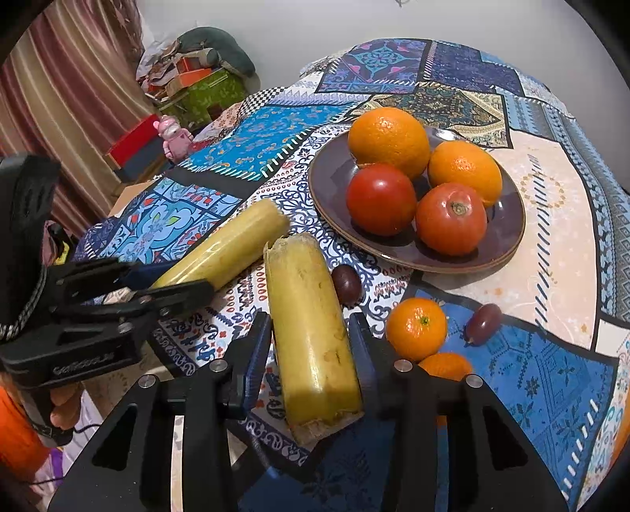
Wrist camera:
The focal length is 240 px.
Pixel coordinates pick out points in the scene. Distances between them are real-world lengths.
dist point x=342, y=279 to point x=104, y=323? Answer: roughly 128 millimeters
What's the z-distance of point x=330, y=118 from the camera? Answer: roughly 324 millimeters
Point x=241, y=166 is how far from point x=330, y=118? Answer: roughly 162 millimeters
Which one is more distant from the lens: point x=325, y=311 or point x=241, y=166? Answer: point x=241, y=166
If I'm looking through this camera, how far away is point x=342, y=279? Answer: roughly 135 millimeters
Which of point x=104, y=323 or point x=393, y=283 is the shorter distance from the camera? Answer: point x=104, y=323
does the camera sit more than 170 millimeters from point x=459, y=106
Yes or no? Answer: yes
